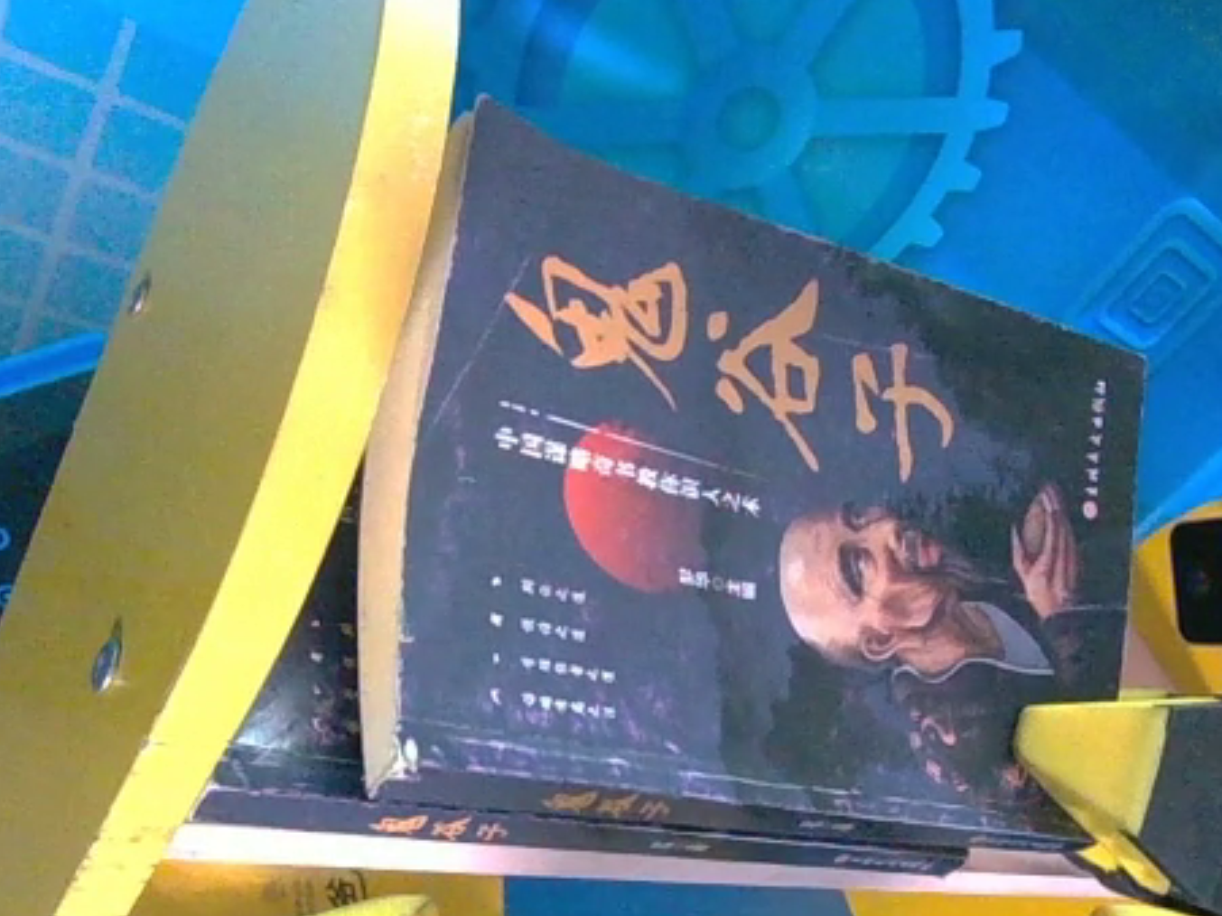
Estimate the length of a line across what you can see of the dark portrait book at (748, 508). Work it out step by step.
Physical span ≈ 14.8 cm
Edges: (721, 828), (773, 226)
Apparent span = √((773 − 721)² + (828 − 226)²) = 604 px
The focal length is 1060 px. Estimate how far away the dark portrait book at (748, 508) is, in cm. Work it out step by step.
Distance = focal length × physical span / apparent span = 1060 × 14.8 / 604 = 26.0 cm
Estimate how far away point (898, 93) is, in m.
0.523
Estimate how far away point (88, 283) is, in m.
0.451
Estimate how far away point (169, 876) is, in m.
0.424
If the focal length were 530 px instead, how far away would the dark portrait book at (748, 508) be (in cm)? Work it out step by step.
Distance = focal length × physical span / apparent span = 530 × 14.8 / 604 = 13.0 cm
